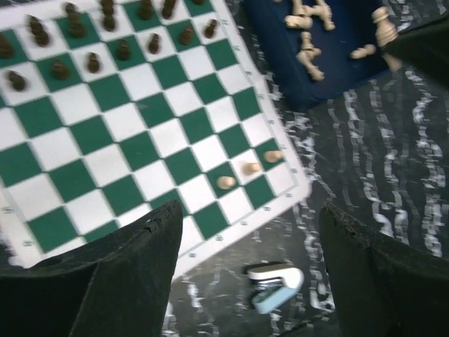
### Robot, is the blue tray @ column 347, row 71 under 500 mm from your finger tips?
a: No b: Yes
b

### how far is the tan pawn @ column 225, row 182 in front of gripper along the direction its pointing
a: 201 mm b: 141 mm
b

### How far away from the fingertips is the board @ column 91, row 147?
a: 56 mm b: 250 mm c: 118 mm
b

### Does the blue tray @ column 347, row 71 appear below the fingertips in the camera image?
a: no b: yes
a

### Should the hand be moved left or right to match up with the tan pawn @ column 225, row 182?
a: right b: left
b

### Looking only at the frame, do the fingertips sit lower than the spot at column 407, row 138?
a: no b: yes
b

